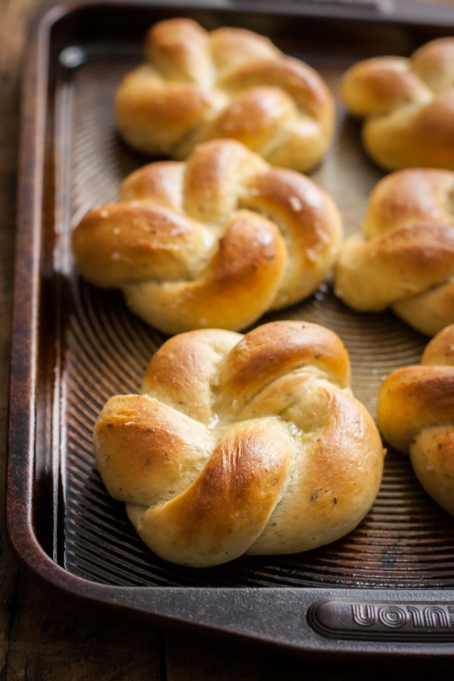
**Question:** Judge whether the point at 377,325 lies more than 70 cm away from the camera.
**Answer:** No.

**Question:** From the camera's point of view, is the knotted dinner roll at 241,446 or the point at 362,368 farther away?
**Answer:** The more distant is the point at 362,368.

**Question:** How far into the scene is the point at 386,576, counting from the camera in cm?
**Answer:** 35.6 cm or so.

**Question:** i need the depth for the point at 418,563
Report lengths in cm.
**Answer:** That's 36.0 cm.

